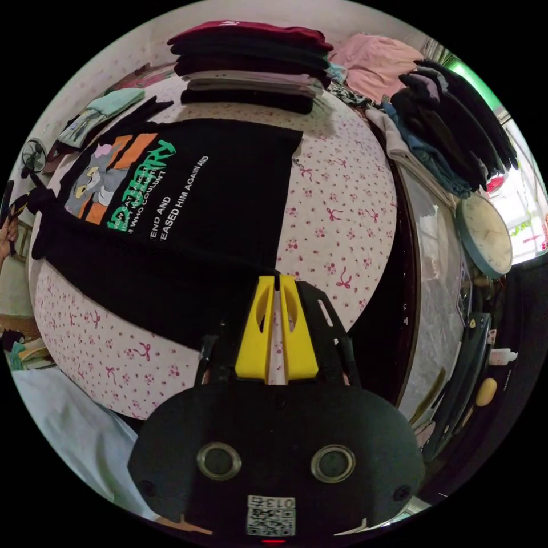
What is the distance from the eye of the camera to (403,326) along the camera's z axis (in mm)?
248

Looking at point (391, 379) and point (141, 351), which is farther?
point (391, 379)

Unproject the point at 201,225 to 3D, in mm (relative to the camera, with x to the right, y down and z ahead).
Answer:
(-101, -73, 202)

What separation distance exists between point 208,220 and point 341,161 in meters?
0.30

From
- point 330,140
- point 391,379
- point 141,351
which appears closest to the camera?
point 141,351

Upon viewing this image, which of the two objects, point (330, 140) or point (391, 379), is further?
point (330, 140)

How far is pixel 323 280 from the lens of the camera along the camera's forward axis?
0.22 meters

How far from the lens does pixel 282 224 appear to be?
0.740ft

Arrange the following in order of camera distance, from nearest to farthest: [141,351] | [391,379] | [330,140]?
[141,351], [391,379], [330,140]

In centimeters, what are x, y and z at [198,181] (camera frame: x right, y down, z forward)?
(-12.1, -15.2, 21.0)

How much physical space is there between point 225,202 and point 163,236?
0.334ft

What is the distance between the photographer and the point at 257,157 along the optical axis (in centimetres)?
23.1

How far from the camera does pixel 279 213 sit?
225 millimetres

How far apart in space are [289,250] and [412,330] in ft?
0.92

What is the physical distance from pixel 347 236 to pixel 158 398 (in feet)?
1.28

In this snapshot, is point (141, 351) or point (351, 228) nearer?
point (141, 351)

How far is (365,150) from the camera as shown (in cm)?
29.7

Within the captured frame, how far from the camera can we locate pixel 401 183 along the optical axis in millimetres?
276

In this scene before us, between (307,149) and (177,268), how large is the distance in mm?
323

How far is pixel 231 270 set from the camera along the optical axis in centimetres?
19.6

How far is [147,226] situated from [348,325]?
1.110ft

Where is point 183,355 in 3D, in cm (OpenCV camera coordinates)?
(-12.0, 10.3, 17.6)

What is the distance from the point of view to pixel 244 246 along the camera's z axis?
207mm
